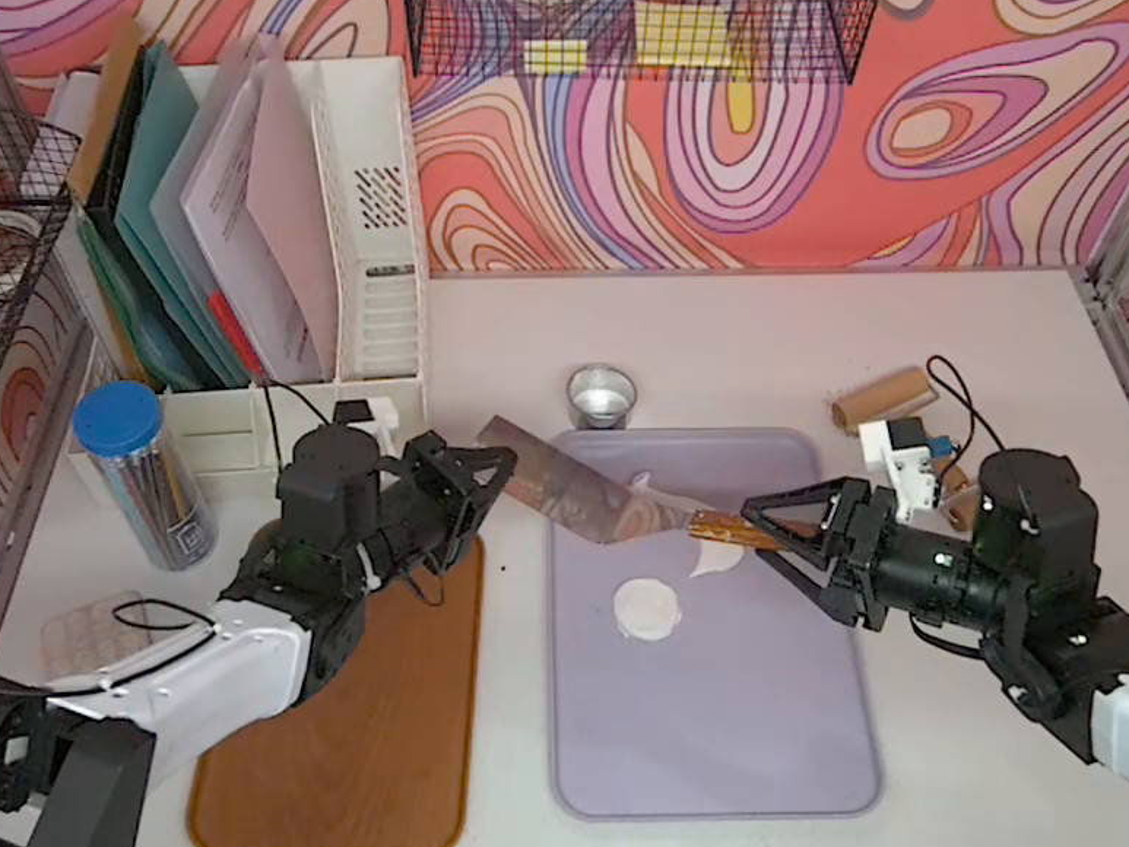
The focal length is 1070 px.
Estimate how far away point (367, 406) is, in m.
0.85
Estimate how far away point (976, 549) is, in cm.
67.2
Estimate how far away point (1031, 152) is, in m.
1.14
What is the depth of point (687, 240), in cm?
124.3
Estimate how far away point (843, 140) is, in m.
1.13
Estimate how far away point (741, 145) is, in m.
1.14
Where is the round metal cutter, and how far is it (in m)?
(599, 393), 1.113 m
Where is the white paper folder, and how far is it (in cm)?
(254, 208), 85.9 cm
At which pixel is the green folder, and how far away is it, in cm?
(189, 351), 97.4 cm
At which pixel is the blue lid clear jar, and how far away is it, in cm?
(151, 484), 89.3 cm
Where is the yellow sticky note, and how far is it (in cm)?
(666, 32), 91.7 cm
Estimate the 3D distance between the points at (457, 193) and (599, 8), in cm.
26.6
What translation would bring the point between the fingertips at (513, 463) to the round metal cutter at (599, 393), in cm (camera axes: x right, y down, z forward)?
8.1, -5.4, 24.0
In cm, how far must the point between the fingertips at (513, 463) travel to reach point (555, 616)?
16.9
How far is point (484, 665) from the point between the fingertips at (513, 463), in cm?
19.0
